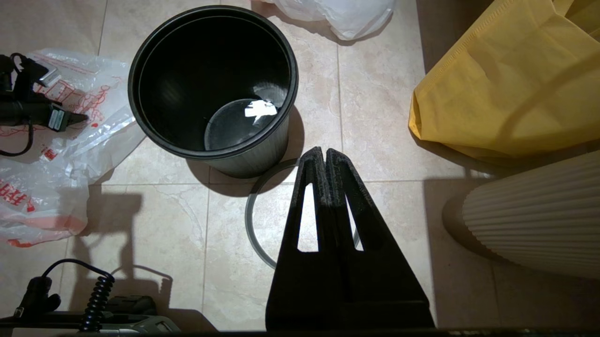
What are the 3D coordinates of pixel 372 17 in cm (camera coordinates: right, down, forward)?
(16.7, -35.3, 69.0)

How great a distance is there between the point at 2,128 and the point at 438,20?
3.398 ft

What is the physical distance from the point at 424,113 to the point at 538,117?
8.67 inches

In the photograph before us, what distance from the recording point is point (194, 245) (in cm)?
64.7

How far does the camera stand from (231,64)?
595 millimetres

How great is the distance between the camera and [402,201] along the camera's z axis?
66.2cm

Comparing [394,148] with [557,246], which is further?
[394,148]

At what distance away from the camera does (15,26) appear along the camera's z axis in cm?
78.1

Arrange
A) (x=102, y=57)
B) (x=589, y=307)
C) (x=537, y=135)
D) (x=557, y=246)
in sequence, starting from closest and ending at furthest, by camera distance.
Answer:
(x=557, y=246) → (x=537, y=135) → (x=589, y=307) → (x=102, y=57)

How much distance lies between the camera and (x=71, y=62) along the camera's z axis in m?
0.694

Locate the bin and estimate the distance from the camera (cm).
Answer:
(187,60), 54.4 cm

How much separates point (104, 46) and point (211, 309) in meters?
0.690

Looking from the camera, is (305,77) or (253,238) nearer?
(253,238)

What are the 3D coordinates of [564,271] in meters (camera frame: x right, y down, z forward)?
(0.386, 0.149, 0.432)

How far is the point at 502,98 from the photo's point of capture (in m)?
0.473

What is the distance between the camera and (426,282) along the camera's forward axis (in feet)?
2.049

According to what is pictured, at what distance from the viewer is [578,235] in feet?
1.138

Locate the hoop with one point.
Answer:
[251,224]

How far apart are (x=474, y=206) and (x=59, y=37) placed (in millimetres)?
1050
